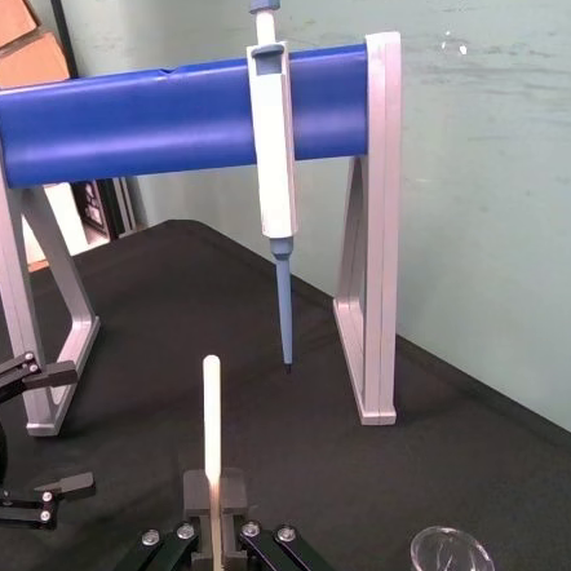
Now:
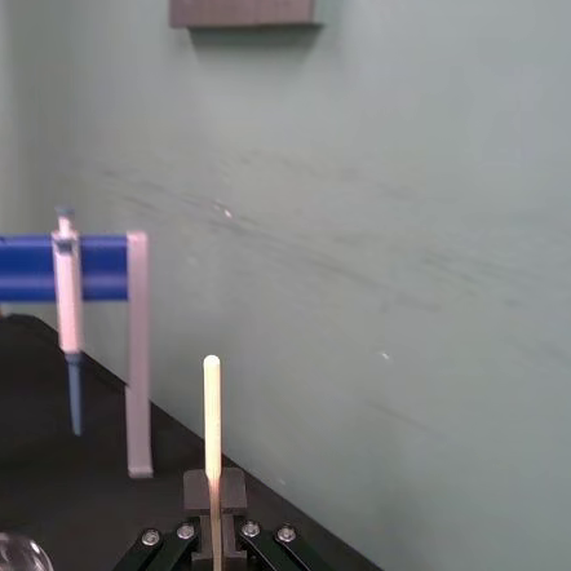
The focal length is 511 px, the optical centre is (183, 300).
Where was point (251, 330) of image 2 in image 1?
[493, 220]
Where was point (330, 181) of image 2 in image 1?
out of view
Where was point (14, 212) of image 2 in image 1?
hidden
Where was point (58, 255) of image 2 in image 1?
[258, 78]
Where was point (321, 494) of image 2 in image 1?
out of view
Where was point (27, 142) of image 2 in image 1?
[169, 24]
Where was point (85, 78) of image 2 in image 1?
out of view
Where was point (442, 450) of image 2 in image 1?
out of view
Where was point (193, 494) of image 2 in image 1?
on the gripper
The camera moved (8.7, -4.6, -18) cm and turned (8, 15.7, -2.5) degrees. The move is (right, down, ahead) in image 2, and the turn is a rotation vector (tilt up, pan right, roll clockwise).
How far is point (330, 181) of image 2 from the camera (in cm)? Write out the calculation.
In image 1: out of view, so can't triangulate
Depth ≈ 72.2 cm
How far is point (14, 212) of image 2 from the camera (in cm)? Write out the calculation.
In image 1: hidden, so can't triangulate
Depth ≈ 148.8 cm
